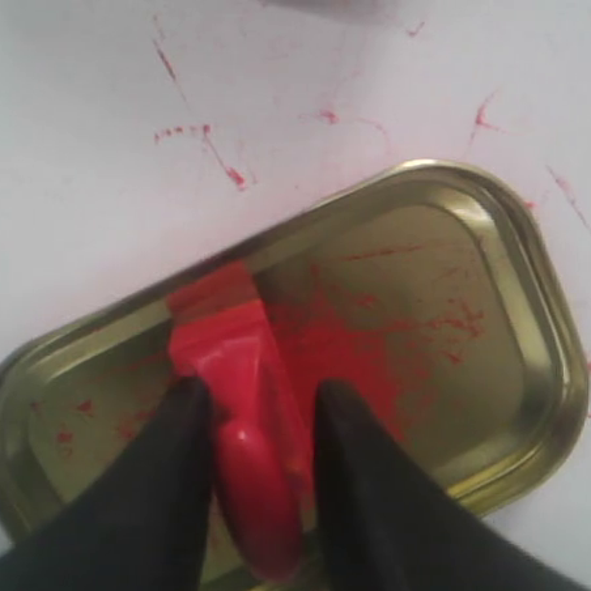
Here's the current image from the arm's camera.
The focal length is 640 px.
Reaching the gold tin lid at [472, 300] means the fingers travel 5 centimetres right, 1 centimetre up and 5 centimetres forward.
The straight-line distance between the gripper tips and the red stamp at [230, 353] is 2 centimetres.
